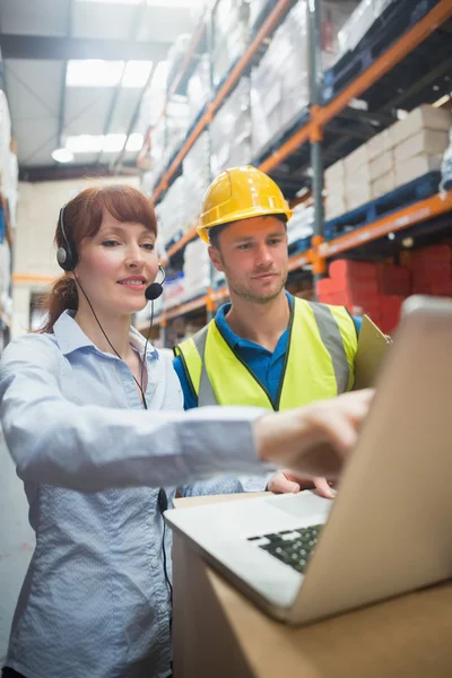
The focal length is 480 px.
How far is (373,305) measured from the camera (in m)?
3.08

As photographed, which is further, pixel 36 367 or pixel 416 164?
pixel 416 164

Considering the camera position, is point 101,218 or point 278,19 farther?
point 278,19

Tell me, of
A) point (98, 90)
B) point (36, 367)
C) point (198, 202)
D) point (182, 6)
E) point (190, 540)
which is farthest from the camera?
point (98, 90)

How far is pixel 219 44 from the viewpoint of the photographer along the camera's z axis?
194 inches

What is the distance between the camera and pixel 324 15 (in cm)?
327

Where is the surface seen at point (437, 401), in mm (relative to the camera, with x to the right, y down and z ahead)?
(170, 50, 386)

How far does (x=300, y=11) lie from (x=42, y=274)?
41.2ft

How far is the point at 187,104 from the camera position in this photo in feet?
22.2

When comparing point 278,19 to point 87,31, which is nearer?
point 278,19

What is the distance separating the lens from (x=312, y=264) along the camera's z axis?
353cm

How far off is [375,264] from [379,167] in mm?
639

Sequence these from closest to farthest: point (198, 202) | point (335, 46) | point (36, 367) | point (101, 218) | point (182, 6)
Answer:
point (36, 367) < point (101, 218) < point (335, 46) < point (198, 202) < point (182, 6)

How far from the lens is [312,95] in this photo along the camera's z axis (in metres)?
3.19

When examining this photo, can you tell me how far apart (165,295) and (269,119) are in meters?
3.79

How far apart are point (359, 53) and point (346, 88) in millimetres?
195

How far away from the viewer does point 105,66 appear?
9.35 m

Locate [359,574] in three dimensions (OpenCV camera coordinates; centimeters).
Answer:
(13, 23, 48)

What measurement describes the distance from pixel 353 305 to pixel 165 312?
4.60 meters

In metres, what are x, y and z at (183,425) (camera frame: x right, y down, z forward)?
(-0.05, 0.10, 0.57)

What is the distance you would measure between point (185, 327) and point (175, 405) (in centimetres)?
616

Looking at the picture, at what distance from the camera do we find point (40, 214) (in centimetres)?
1434

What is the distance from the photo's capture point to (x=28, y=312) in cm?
1369
